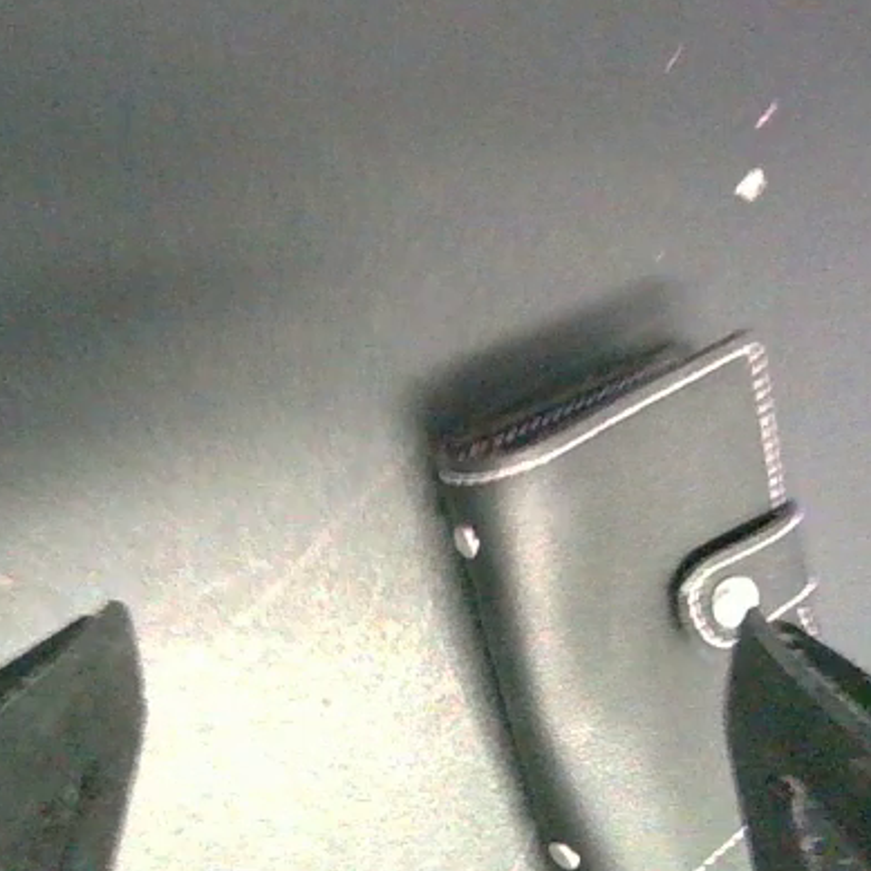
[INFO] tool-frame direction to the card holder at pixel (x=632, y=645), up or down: down
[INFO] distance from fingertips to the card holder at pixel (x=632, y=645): 8.9 cm
